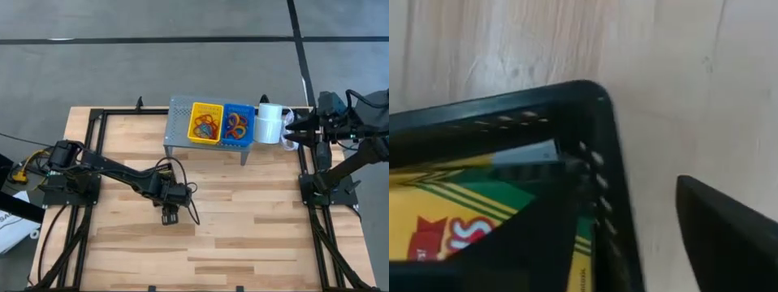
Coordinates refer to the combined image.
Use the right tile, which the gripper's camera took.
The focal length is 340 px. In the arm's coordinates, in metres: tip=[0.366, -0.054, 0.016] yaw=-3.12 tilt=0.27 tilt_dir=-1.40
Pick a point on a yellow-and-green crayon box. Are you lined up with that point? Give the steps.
Yellow-and-green crayon box: pixel (397, 227)
Going straight down, the gripper lands at: (627, 172)
Offset right in the image: about -0.070 m
Offset up in the image: about -0.009 m
Image right, in the arm's axes = (cos(yaw), sin(yaw)) = (cos(-3.12), sin(-3.12)) = (-1.000, -0.022)
Image up, in the arm's axes = (-sin(yaw), cos(yaw)) = (0.022, -1.000)
Move = offset right * image right + offset up * image up = -0.070 * (-1.000, -0.022) + (-0.009) * (0.022, -1.000) = (0.070, 0.011) m
Goal = tip + move = (0.366, -0.054) + (0.070, 0.011) = (0.436, -0.043) m
Length of the move = sqrt(0.070^2 + 0.011^2) = 0.071 m
Lined up (within 0.02 m)? 0.071 >= 0.02, so no
